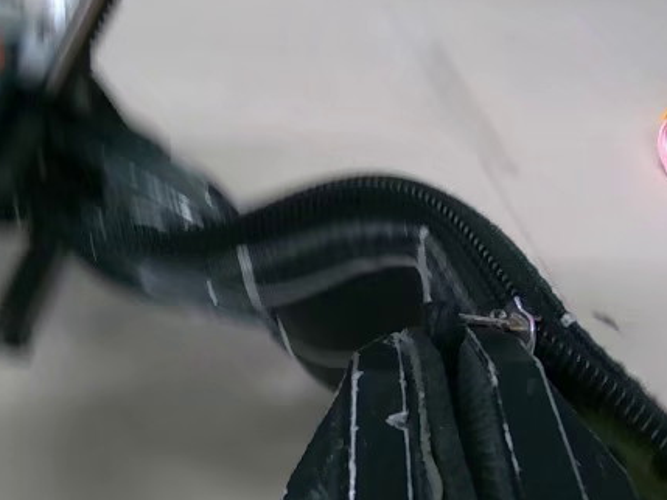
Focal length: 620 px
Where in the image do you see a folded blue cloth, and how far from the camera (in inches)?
I don't see the folded blue cloth anywhere in the frame.
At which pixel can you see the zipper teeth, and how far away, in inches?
[565, 350], 3 inches
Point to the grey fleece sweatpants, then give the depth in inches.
This photo doesn't show any grey fleece sweatpants.
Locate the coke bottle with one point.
I can't find the coke bottle in this picture.
